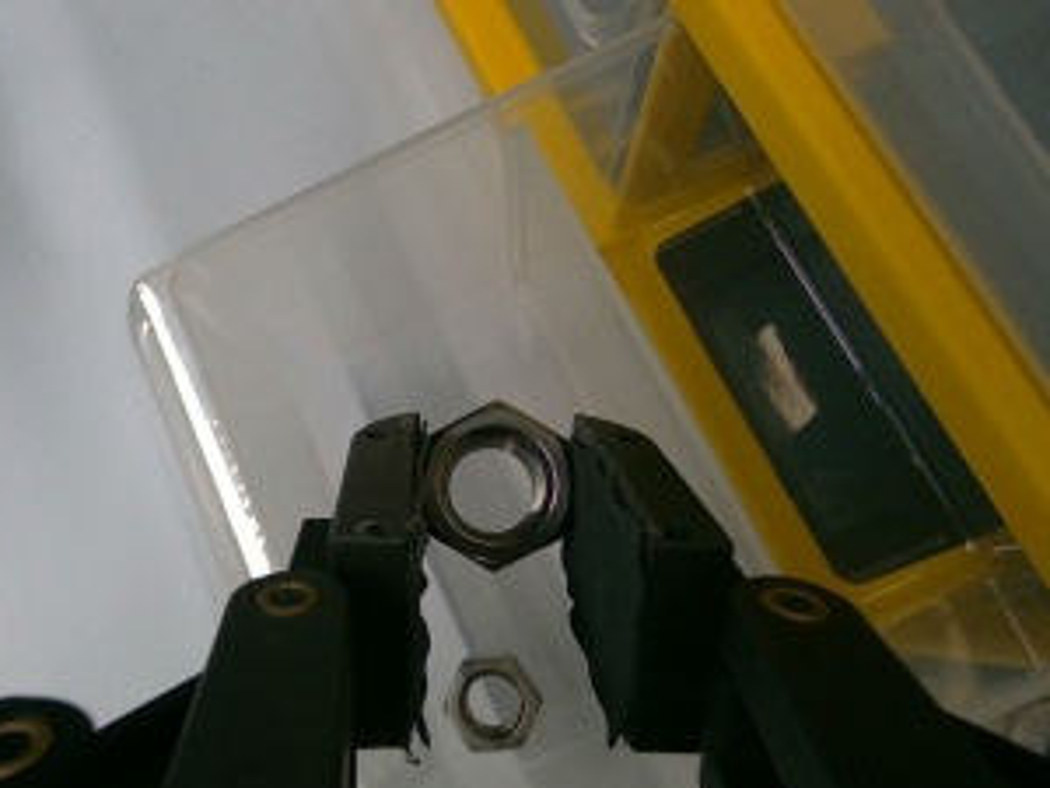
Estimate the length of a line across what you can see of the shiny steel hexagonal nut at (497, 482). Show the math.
True span ≈ 2.6 cm
Edge pixels: (497, 404), (497, 569)
Span in the image = 569 − 404 = 165 px
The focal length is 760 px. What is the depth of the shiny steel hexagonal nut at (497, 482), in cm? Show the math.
Depth = focal length × true span / span in the image = 760 × 2.6 / 165 = 12.0 cm
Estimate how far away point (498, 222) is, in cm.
18.2
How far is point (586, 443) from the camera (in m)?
0.105
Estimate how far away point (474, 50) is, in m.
0.229
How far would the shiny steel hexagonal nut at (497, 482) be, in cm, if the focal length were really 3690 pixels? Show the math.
Depth = focal length × true span / span in the image = 3690 × 2.6 / 165 = 58.1 cm
